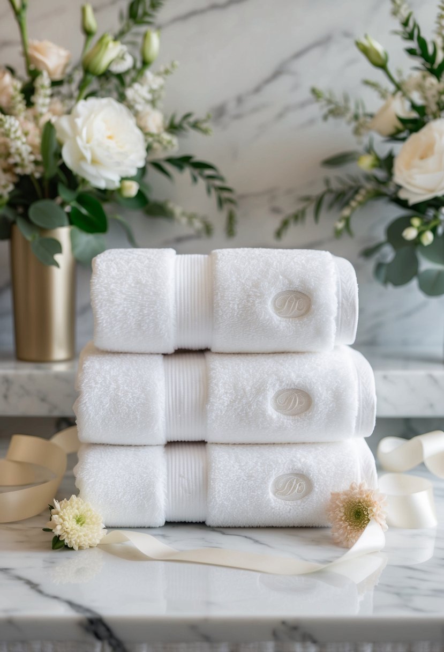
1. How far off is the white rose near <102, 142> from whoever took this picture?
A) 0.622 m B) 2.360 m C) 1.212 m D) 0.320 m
C
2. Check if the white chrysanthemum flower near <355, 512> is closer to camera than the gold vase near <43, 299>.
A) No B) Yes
B
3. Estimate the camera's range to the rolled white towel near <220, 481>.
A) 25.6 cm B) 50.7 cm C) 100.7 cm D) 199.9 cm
C
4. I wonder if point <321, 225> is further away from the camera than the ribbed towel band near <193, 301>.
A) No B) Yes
B
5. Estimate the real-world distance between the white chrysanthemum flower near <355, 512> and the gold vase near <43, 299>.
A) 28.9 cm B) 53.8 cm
B
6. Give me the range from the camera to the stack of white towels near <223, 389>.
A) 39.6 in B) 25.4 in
A
